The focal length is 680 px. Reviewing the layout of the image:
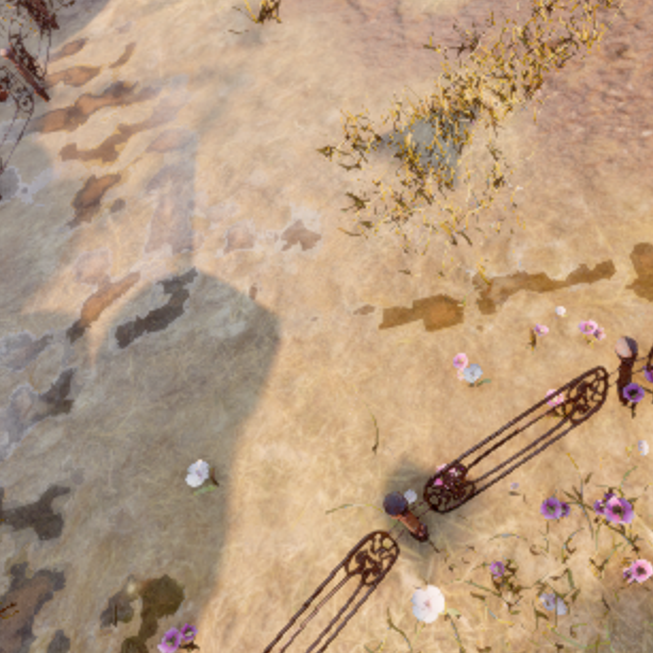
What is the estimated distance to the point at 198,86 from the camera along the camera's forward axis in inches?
384

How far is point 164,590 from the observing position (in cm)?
619

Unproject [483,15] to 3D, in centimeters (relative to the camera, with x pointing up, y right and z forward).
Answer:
(409, 208, 839)

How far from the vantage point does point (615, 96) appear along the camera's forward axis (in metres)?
7.10

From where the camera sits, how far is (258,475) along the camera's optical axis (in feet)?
20.9

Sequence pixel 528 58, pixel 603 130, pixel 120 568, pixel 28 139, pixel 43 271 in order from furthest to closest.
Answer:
pixel 28 139 → pixel 43 271 → pixel 528 58 → pixel 603 130 → pixel 120 568

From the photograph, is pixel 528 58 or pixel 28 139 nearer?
pixel 528 58

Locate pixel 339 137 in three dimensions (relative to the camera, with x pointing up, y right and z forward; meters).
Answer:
(2.35, 0.19, 8.22)

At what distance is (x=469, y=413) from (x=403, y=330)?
1.10 m

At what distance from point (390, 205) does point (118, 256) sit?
11.1 ft

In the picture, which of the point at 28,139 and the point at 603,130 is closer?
the point at 603,130

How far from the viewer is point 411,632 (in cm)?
526

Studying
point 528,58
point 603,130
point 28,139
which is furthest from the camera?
point 28,139

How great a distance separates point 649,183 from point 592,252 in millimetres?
1019

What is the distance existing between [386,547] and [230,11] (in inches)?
334

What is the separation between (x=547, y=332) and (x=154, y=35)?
821 centimetres

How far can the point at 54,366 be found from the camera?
25.9 ft

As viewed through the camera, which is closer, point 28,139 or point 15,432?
point 15,432

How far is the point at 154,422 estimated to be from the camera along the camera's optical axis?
23.2ft

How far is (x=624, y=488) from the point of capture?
517 centimetres

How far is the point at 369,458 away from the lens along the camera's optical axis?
6.07 meters

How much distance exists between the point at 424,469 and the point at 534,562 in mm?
1142

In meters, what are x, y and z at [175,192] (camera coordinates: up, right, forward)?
(1.72, -1.84, 8.71)
